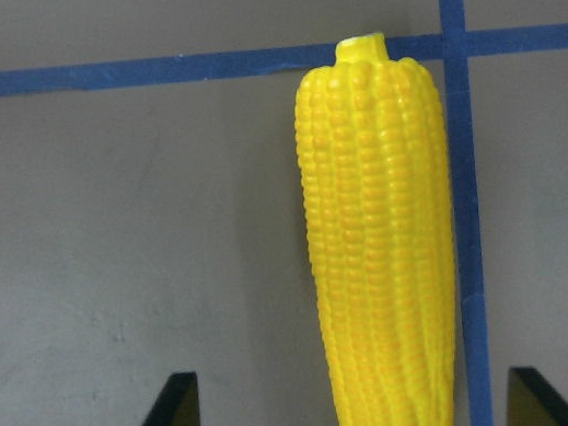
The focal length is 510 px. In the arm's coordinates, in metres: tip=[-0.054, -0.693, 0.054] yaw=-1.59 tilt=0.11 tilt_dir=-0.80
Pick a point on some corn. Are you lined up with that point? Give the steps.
Corn: pixel (369, 115)
Going straight down, the gripper lands at: (344, 367)
Error right in the picture ≈ 0.007 m
Error up in the picture ≈ 0.083 m
Picture right, in the arm's axes = (cos(yaw), sin(yaw)) = (cos(-1.59), sin(-1.59)) = (-0.019, -1.000)
Picture up, in the arm's axes = (-sin(yaw), cos(yaw)) = (1.000, -0.019)
Move = error right × picture right + error up × picture up = 0.007 × (-0.019, -1.000) + 0.083 × (1.000, -0.019) = (0.083, -0.009) m
Target = tip + move = (-0.054, -0.693) + (0.083, -0.009) = (0.029, -0.702) m
Distance to move = √(0.083² + (-0.009)²) = 0.083 m
Lined up (within 0.02 m)? 0.083 ≥ 0.02, so no
